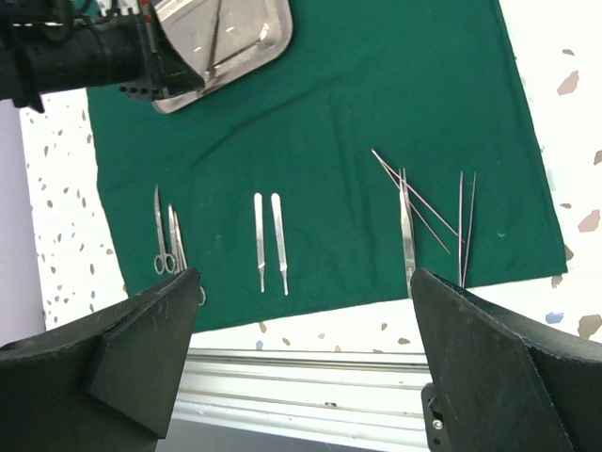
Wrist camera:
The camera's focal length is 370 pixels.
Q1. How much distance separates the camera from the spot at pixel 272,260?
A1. 0.462 m

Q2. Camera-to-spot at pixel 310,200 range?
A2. 0.432 m

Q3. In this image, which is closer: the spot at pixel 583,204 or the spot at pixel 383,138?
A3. the spot at pixel 583,204

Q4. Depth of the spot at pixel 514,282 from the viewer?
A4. 0.338 m

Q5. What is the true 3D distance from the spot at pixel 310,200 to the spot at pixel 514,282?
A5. 0.225 m

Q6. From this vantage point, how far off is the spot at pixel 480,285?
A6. 0.350 m

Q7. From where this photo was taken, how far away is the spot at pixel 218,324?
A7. 0.510 m

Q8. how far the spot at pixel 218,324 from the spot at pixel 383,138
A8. 0.326 m

